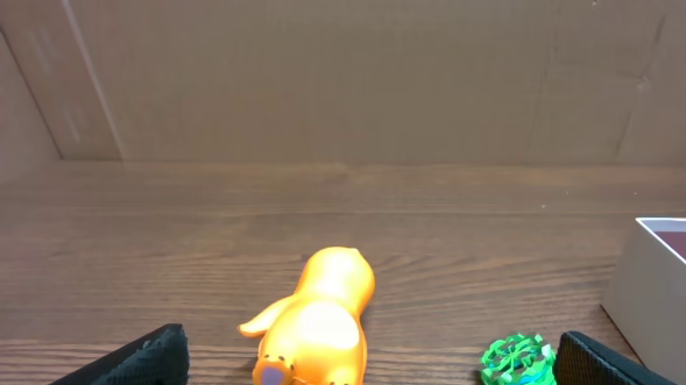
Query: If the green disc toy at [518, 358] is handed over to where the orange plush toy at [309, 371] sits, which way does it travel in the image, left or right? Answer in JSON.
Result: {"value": "left"}
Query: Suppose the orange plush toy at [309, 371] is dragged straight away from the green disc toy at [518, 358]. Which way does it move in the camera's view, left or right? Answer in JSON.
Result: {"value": "left"}
